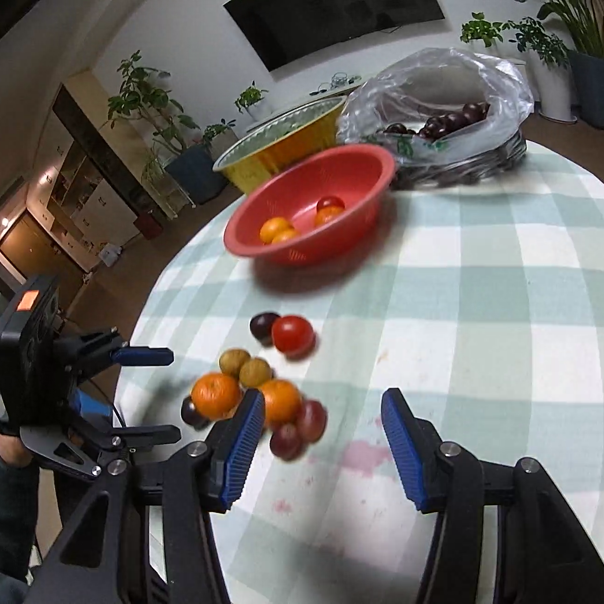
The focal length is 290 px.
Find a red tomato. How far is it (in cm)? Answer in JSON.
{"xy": [293, 336], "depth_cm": 20.7}
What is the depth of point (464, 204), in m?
0.242
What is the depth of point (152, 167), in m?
2.119
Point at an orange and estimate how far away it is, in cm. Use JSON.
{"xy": [216, 393], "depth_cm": 19.7}
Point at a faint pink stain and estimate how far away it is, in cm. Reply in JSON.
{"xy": [361, 456], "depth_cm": 15.7}
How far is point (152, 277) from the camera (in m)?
1.996
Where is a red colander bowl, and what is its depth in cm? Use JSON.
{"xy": [353, 173], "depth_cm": 30.9}
